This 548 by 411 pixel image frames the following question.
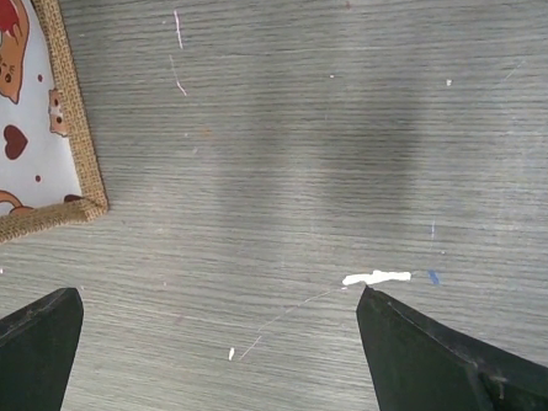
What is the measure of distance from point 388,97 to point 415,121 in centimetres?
1.5

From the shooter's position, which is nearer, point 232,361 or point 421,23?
point 421,23

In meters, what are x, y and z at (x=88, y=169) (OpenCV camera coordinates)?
(-0.100, -0.020, 0.253)

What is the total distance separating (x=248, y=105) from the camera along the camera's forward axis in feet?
0.757

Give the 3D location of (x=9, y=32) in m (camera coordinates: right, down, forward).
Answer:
(-0.119, -0.078, 0.211)

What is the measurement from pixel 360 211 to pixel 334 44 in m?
0.074

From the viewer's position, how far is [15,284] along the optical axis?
292 millimetres

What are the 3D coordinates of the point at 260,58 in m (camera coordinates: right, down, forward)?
(-0.007, -0.066, 0.224)

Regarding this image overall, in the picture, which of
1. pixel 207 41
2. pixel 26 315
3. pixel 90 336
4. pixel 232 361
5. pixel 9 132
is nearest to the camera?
pixel 26 315

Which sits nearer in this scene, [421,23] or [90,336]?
[421,23]

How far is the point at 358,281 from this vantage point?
0.239 metres

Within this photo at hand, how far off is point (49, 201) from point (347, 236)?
0.146m

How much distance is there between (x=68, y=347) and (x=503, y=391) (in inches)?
4.29

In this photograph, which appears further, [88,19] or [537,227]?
[88,19]

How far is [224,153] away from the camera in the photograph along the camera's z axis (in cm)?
23.9

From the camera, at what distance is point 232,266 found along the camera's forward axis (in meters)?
0.253

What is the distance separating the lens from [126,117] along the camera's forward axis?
0.808 ft

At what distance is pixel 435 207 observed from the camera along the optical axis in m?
0.223

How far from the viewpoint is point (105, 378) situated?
0.962 ft

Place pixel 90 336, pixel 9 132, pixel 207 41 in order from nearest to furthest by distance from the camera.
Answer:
pixel 9 132, pixel 207 41, pixel 90 336

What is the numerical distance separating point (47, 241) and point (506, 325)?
0.249 metres

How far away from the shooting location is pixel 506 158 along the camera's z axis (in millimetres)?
212
